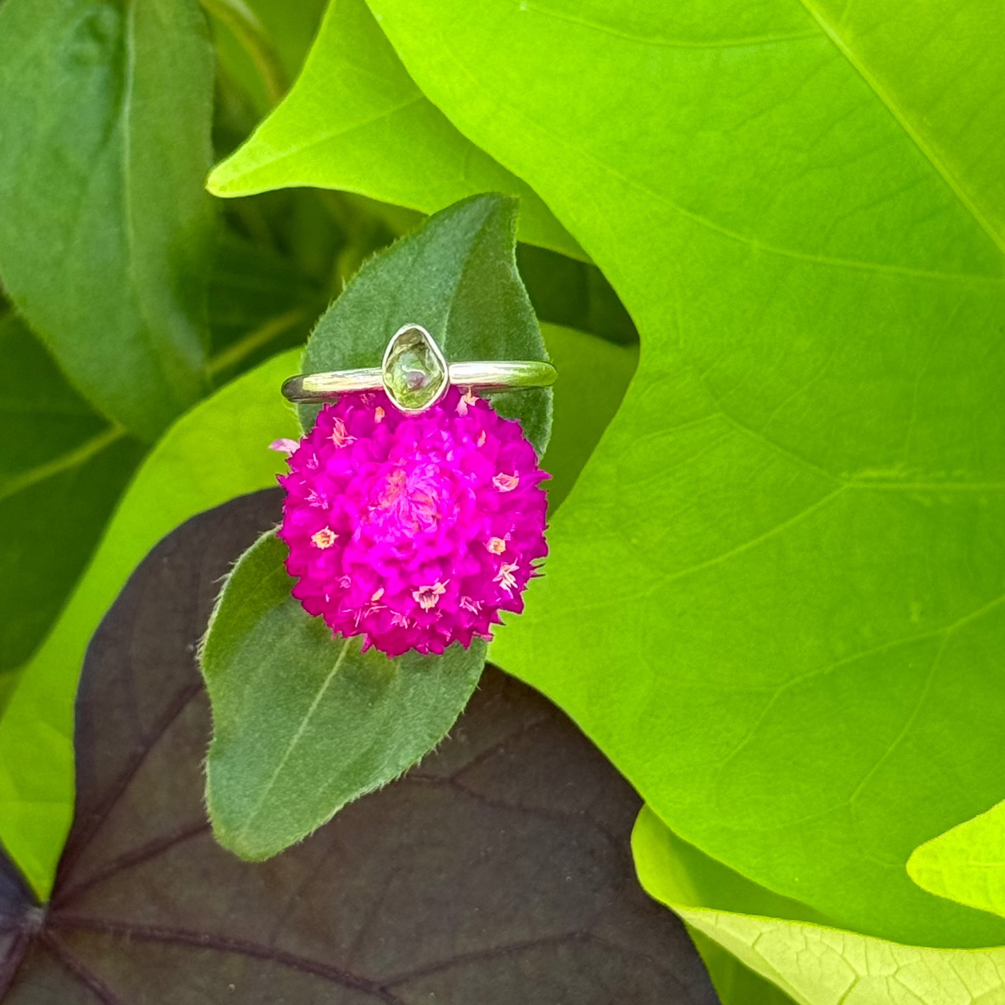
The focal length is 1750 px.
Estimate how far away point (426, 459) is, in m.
0.13
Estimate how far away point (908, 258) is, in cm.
14.3
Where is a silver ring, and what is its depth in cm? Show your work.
Position in the image: (419, 375)
Opposite edges: (282, 385), (554, 367)
Apparent size = √((554 - 282)² + (385 - 367)²) = 273 px
Actual size ≈ 2.1 cm
Depth = focal length · actual size / apparent size = 1750 · 2.1 / 273 = 13.5 cm
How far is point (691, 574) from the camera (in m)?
0.15
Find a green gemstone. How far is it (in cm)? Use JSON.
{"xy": [414, 371], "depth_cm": 13.1}
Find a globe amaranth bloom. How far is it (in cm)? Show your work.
Position in the image: (413, 520)
Opposite edges: (280, 536), (544, 506)
Apparent size = √((544 - 280)² + (536 - 506)²) = 266 px
Actual size ≈ 1.9 cm
Depth = focal length · actual size / apparent size = 1750 · 1.9 / 266 = 12.5 cm
